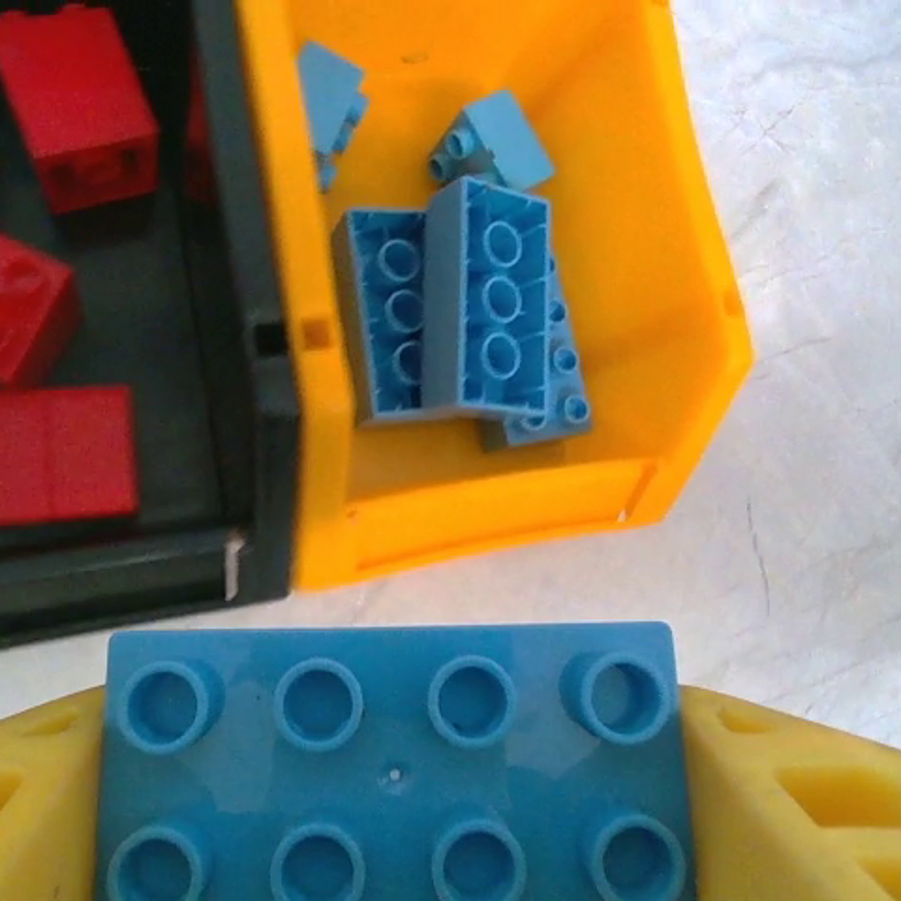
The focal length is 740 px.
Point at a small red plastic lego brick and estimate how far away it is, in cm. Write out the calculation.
Pixel: (64, 64)
Opposite edges: (20, 124), (137, 79)
Size in pixels = √((137 − 20)² + (124 − 79)²) = 125 px
Real size ≈ 3.2 cm
Depth = focal length × real size / size in pixels = 740 × 3.2 / 125 = 18.9 cm
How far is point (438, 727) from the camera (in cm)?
7.4
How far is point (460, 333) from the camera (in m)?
0.198
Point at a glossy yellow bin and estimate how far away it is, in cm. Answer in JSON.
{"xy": [410, 496], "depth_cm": 19.0}
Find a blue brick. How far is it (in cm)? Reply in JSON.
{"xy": [498, 761], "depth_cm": 7.6}
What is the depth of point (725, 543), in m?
0.276
